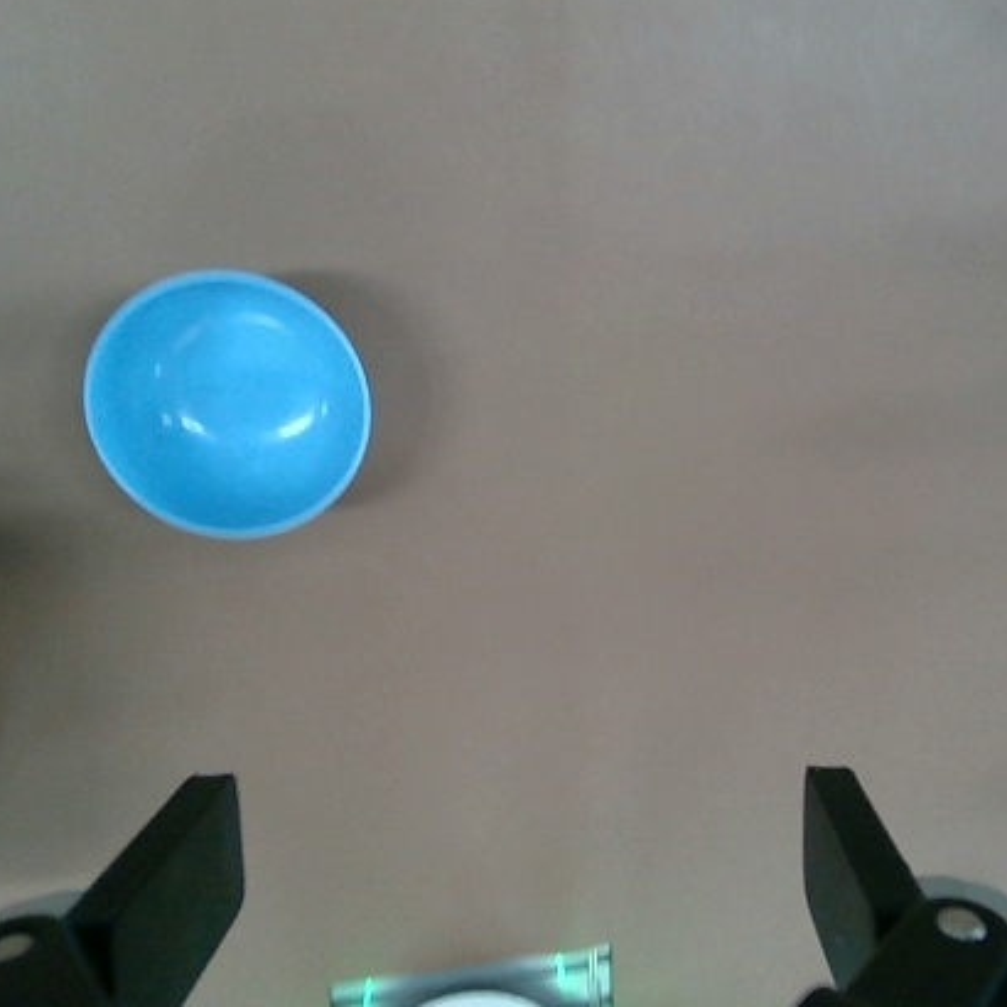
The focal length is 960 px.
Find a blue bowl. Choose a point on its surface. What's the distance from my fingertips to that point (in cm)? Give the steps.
Where the fingertips would meet: at (527, 788), depth ~ 16.4 cm
Blue bowl: at (227, 404), depth ~ 50.9 cm
Ahead = object depth - fingertip depth = 50.9 - 16.4 = 34.5 cm
Right of the fingertips ~ -18.3 cm
Down from the fingertips ~ -7.5 cm
Distance = sqrt(ahead**2 + right**2 + down**2) = sqrt(34.5**2 + (-18.3)**2 + (-7.5)**2) = 39.8 cm
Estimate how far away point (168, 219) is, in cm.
48.9
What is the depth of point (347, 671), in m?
0.578
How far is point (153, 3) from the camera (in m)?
0.458
